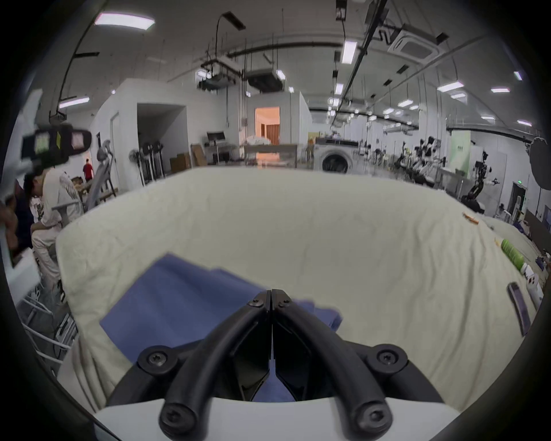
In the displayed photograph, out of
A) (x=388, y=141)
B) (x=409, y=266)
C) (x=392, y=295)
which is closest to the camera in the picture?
(x=392, y=295)

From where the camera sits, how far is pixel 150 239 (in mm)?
296

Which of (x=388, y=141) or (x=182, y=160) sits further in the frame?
(x=388, y=141)

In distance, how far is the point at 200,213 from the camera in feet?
1.368

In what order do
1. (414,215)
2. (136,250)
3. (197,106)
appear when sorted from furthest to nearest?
(197,106), (414,215), (136,250)

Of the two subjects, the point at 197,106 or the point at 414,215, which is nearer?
the point at 414,215

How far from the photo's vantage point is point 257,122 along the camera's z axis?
649.6cm

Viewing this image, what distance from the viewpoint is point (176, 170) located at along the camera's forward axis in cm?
485.9

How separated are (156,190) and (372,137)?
343.81 inches

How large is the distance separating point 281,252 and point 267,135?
7866 mm

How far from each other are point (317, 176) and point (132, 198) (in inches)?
37.08

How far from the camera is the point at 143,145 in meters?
2.572

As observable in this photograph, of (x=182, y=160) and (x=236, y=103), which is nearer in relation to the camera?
(x=182, y=160)

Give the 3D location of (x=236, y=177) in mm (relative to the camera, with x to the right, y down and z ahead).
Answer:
(-204, -226, 811)

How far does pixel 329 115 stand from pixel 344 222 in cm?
867.8

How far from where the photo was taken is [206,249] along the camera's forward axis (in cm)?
28.4

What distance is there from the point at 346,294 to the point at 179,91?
20.453ft

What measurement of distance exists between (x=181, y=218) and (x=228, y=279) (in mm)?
270

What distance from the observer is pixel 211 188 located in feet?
2.090

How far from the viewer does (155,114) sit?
3.809m

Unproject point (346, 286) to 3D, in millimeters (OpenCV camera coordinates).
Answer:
(101, 94, 207)

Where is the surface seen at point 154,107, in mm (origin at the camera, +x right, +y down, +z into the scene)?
(-3647, -3396, 3191)

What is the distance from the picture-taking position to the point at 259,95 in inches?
223.59
